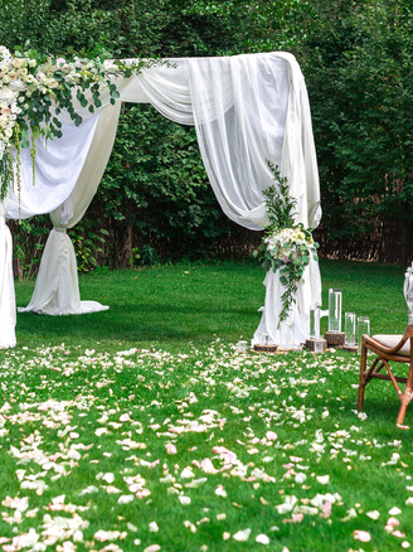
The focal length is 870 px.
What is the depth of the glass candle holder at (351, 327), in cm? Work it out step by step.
Edge pixels: (350, 312), (350, 347)
Actual span: about 29.6 cm
Span in the image = 347 - 312 = 35 px
Distance from the camera = focal length * actual span / span in the image = 870 * 29.6 / 35 = 735.8 cm
